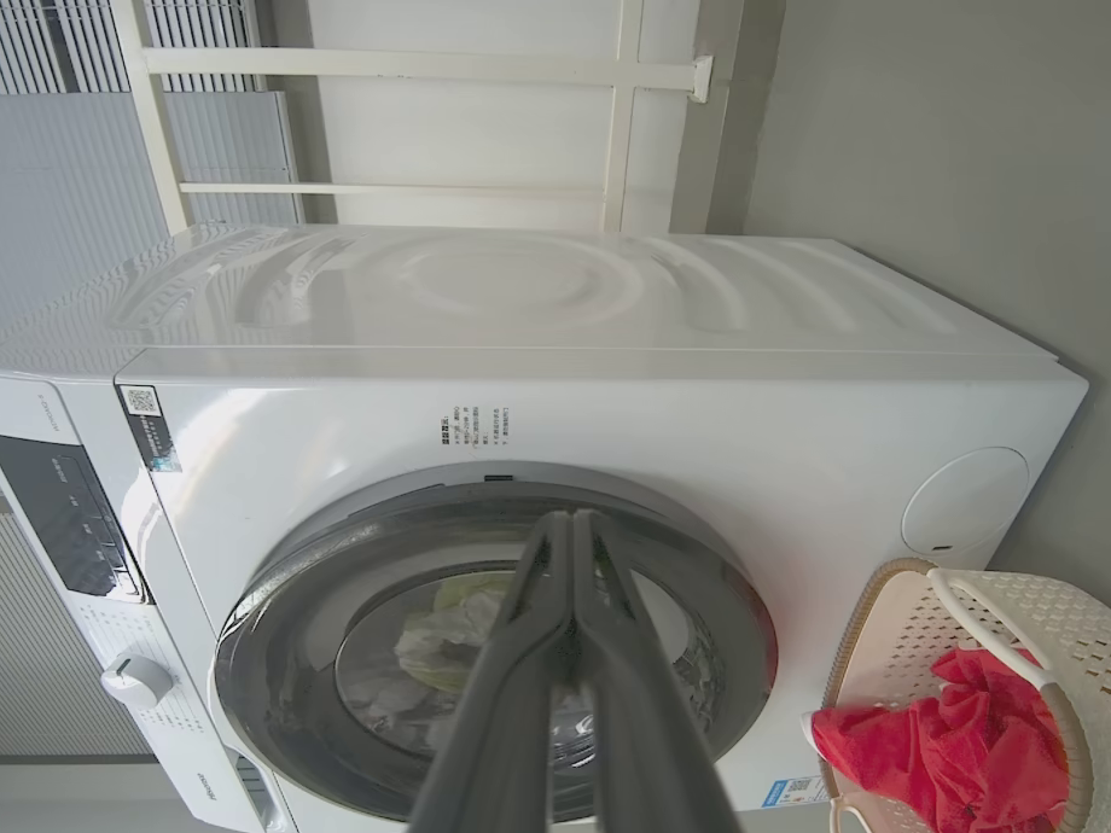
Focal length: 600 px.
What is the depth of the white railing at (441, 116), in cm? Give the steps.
Physical size: about 75.3 cm
Edges: (138, 116), (632, 116)
Apparent size = 632 - 138 = 494 px
Distance from the camera = focal length * physical size / apparent size = 600 * 75.3 / 494 = 91.5 cm
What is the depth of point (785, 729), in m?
0.595
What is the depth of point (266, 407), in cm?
36.9
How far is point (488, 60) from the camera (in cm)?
90.1
